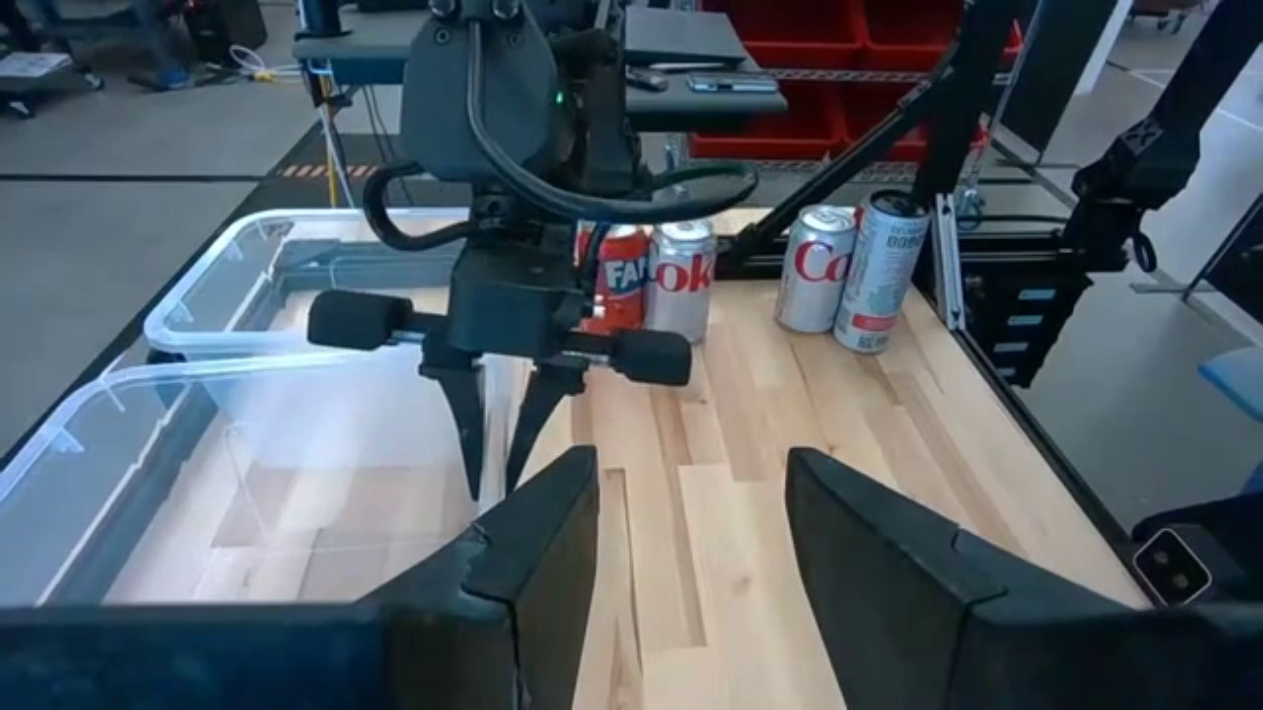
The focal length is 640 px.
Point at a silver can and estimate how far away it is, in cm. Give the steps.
Position in the image: (681, 247)
Endpoints: (650, 276), (711, 283)
Size in pixels = √((711 − 650)² + (283 − 276)²) = 61 px
Real size ≈ 5.9 cm
Distance from the camera = focal length × real size / size in pixels = 640 × 5.9 / 61 = 61.9 cm
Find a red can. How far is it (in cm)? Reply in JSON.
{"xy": [624, 247], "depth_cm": 58.8}
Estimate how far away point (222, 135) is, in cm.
329.8
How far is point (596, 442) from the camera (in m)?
0.55
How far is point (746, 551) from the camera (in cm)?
47.2
